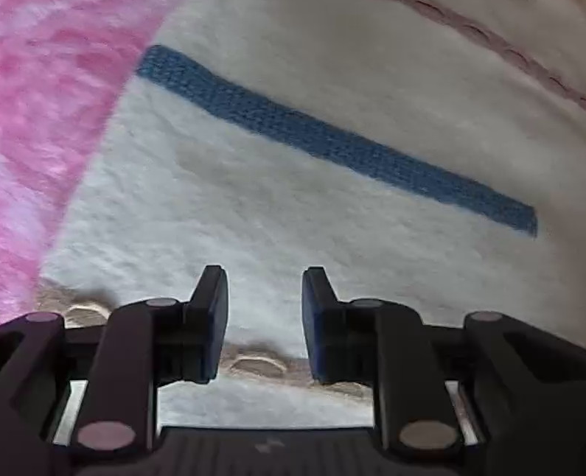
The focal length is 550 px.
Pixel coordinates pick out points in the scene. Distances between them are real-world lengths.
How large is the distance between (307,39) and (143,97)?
9.2cm

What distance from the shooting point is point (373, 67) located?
0.280 metres

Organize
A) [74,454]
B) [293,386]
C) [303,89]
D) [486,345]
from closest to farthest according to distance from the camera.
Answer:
[74,454], [486,345], [293,386], [303,89]

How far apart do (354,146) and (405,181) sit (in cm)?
3.1

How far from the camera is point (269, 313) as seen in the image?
23.0 centimetres

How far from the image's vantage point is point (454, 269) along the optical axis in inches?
10.36

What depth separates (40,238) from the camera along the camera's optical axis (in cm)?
21.7

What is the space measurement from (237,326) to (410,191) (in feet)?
0.354

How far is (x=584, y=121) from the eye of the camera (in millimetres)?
331

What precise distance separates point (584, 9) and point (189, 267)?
370mm

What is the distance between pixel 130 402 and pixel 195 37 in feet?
0.701

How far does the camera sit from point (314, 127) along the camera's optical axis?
0.258 meters

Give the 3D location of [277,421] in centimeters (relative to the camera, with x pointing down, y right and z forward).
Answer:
(7.8, -0.6, 22.2)

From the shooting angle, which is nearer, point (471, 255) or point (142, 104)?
point (142, 104)

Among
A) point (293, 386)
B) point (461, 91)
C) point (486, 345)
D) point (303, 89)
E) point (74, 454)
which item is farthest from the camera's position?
point (461, 91)

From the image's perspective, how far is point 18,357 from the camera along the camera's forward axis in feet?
0.260

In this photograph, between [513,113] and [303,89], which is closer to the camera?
[303,89]

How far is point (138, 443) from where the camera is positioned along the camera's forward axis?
63 mm

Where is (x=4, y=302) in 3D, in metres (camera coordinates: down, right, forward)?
(0.031, -0.119, 0.205)

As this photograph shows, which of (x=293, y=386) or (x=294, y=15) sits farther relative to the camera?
(x=294, y=15)

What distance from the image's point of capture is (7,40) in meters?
0.230

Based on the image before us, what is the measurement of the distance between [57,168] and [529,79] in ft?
0.940

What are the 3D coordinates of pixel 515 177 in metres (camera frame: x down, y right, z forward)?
(-0.031, 0.127, 0.293)
